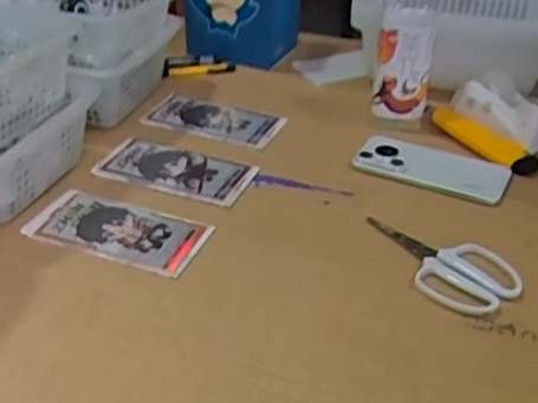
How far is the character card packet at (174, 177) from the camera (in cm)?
73.4
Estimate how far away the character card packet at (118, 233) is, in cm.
64.6
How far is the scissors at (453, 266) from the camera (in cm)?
60.6
